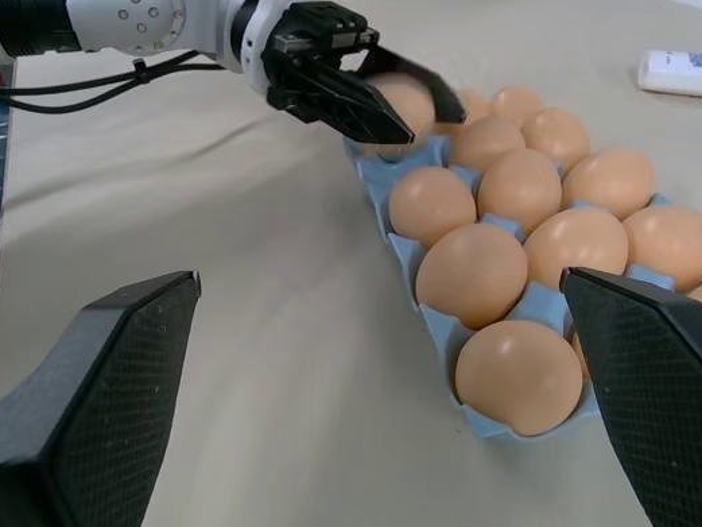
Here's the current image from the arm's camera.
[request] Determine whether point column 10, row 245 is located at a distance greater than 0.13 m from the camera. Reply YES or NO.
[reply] YES
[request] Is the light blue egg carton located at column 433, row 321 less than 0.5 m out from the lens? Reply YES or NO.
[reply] YES
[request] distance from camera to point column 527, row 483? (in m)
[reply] 0.185 m
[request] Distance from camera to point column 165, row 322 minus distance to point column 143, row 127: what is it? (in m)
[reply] -0.326 m
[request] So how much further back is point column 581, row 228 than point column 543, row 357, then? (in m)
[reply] 0.043 m
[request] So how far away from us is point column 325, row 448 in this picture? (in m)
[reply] 0.198 m
